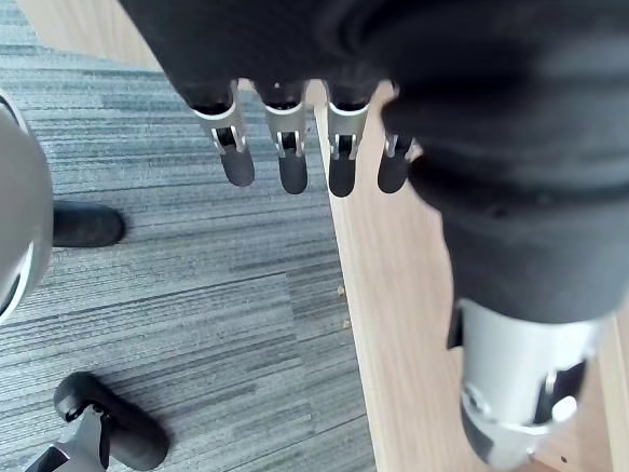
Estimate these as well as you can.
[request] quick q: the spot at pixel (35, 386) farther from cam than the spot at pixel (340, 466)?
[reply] No
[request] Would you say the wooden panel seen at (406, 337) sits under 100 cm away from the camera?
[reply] Yes
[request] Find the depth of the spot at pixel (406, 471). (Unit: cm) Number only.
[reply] 59.2
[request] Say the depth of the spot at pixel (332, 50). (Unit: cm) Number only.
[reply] 5.5
